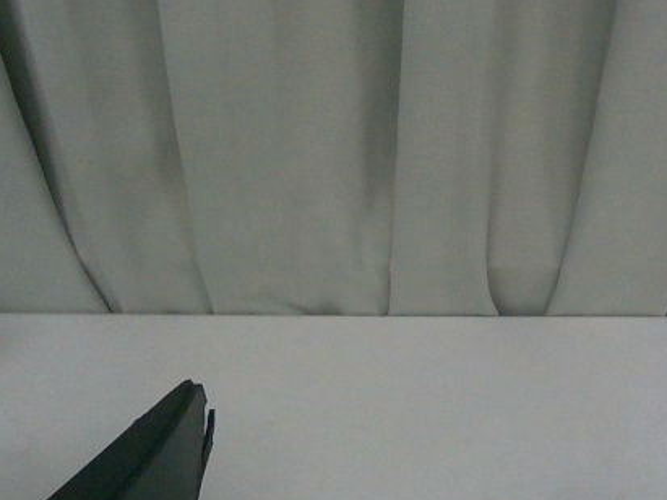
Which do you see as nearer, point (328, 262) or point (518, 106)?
point (518, 106)

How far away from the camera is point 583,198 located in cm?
41.5

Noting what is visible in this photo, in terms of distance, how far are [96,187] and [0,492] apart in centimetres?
19.7

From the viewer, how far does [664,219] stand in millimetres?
413

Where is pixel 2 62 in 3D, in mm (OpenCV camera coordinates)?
(-204, -116, 413)

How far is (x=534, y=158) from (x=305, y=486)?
250 millimetres

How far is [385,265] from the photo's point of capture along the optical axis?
479 millimetres

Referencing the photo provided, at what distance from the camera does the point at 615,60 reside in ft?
1.150

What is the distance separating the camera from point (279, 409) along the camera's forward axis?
1.443 ft

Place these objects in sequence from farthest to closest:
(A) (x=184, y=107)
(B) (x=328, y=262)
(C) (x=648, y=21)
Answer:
(B) (x=328, y=262) → (A) (x=184, y=107) → (C) (x=648, y=21)

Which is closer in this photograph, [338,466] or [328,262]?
[338,466]

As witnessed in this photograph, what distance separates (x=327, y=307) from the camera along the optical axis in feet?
1.683

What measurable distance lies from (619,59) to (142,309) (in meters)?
0.394

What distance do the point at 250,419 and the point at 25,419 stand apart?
5.98 inches

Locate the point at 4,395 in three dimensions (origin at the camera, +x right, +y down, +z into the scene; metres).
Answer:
(-0.228, 0.101, 0.470)

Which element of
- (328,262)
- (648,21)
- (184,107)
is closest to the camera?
(648,21)

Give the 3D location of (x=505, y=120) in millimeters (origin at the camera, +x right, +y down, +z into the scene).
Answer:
(108, -81, 397)

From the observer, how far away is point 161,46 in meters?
0.398

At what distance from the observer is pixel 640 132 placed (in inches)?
14.70

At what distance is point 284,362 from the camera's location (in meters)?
0.478

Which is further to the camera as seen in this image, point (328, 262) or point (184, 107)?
point (328, 262)

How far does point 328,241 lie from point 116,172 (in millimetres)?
151

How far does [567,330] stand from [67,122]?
380 mm
